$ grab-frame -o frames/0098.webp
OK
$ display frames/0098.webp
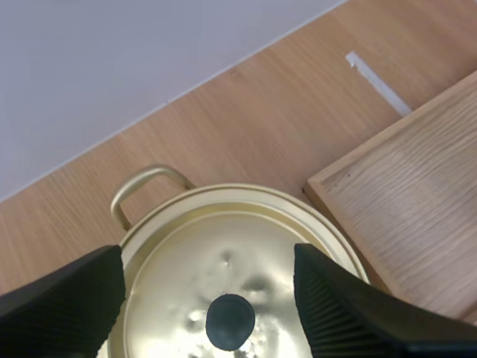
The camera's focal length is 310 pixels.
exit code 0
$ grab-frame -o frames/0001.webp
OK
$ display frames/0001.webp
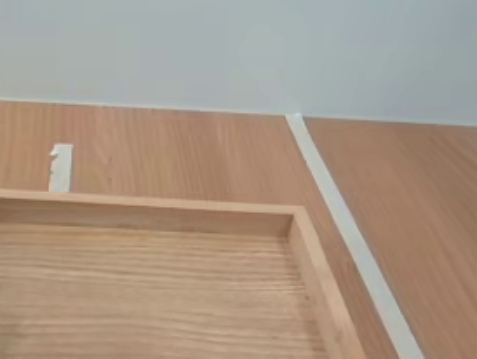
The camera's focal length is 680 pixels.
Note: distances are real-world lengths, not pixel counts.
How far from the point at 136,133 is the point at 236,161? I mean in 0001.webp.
6.9 centimeters
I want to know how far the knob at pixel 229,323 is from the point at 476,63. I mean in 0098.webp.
34.9 centimeters
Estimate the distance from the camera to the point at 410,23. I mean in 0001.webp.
48.6 centimeters
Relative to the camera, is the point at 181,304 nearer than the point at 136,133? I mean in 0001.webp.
yes
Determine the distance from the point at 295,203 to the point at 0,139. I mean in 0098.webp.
22.8 centimeters
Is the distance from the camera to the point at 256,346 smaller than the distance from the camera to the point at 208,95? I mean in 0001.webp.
yes
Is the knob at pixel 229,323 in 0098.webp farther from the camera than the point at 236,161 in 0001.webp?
no
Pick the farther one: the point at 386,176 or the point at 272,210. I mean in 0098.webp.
the point at 386,176
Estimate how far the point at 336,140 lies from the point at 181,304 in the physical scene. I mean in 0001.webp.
21.9 centimeters
